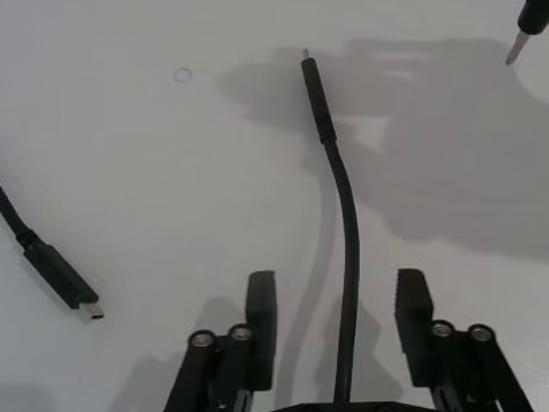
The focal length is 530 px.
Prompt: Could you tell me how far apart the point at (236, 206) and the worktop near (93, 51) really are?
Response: 97 millimeters

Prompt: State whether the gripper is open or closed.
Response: The gripper is open.

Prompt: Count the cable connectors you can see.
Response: There are two cable connectors in view.

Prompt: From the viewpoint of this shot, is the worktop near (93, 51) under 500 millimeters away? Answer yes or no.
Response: yes

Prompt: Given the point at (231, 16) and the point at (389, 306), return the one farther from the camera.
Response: the point at (231, 16)

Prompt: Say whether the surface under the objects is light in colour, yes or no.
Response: Yes, it is light.

